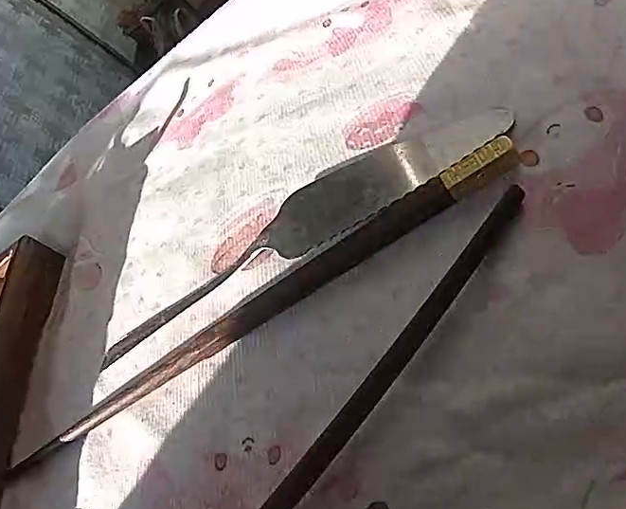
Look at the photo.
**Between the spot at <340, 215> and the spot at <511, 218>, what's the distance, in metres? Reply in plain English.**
The real-world distance between the spot at <340, 215> and the spot at <511, 218> is approximately 0.055 m.

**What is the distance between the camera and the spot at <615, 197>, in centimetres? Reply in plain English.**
The spot at <615, 197> sits 13.0 cm from the camera.

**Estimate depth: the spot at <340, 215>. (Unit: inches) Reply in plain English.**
In camera coordinates, the spot at <340, 215> has a depth of 7.1 in.

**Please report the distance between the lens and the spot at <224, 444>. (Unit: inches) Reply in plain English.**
Seen from the camera, the spot at <224, 444> lies at a depth of 6.5 in.

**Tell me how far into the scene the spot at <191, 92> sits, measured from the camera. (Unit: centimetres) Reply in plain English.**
The depth of the spot at <191, 92> is 30.9 cm.

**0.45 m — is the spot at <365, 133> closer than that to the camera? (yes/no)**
yes

